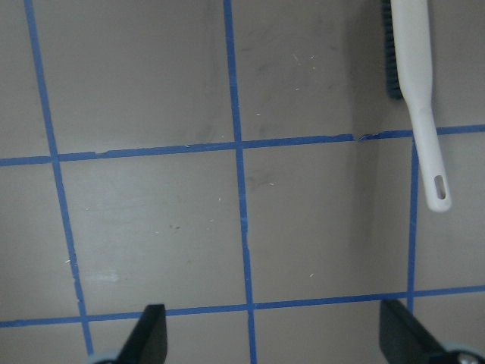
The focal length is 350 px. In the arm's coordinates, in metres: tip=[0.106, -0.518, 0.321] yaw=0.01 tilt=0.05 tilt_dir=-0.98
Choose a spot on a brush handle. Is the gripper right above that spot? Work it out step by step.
Brush handle: pixel (410, 13)
Where the gripper would land: (248, 191)
Error right in the picture: about 0.181 m
Error up in the picture: about 0.205 m
Picture right, in the arm's axes = (cos(yaw), sin(yaw)) = (cos(0.01), sin(0.01)) = (1.000, 0.010)
Picture up, in the arm's axes = (-sin(yaw), cos(yaw)) = (-0.010, 1.000)
Move = error right * picture right + error up * picture up = 0.181 * (1.000, 0.010) + 0.205 * (-0.010, 1.000) = (0.179, 0.207) m
Goal = tip + move = (0.106, -0.518) + (0.179, 0.207) = (0.285, -0.311) m
Length of the move = sqrt(0.179^2 + 0.207^2) = 0.274 m
Lined up (within 0.02 m)? 0.274 >= 0.02, so no
